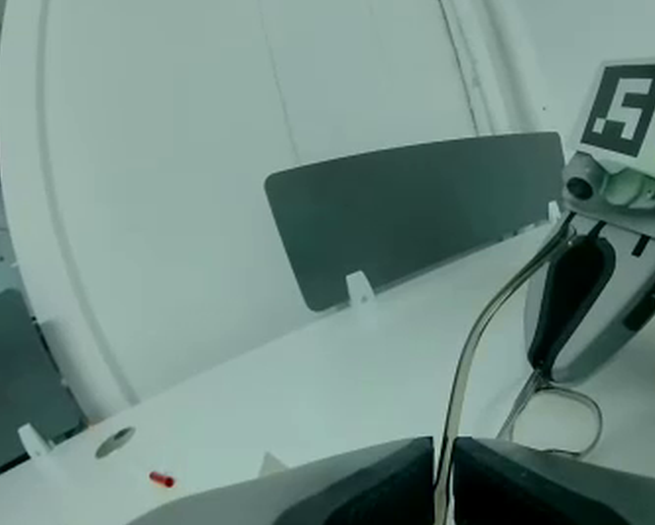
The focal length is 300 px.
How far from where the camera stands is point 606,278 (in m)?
0.116

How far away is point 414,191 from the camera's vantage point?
0.557 m

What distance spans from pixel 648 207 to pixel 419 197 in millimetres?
477

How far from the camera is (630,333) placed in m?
0.104

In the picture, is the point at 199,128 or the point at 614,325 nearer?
the point at 614,325

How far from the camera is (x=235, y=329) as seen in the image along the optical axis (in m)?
0.600

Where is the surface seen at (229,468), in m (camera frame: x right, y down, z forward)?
(-0.092, 0.163, 0.222)

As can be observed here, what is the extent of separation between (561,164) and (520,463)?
0.928 meters

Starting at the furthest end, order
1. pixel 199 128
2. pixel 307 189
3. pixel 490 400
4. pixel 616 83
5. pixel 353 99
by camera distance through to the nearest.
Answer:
pixel 353 99, pixel 199 128, pixel 307 189, pixel 490 400, pixel 616 83

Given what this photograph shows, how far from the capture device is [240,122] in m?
0.605

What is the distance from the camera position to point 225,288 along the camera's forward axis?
59.8cm

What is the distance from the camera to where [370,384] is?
264mm

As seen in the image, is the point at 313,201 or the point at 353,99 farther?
the point at 353,99

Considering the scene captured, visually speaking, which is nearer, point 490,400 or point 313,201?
point 490,400

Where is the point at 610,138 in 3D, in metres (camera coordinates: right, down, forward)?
(0.142, -0.074, 0.106)

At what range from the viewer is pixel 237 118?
1.979 feet

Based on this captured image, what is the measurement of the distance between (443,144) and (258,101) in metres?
0.389

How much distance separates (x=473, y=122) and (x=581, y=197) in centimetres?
74.5

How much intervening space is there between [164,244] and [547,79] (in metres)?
1.067

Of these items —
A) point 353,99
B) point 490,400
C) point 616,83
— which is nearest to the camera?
point 616,83

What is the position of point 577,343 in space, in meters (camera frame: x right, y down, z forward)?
(0.134, 0.044, 0.120)

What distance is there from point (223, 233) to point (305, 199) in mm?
191

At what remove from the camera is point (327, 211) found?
1.704 feet
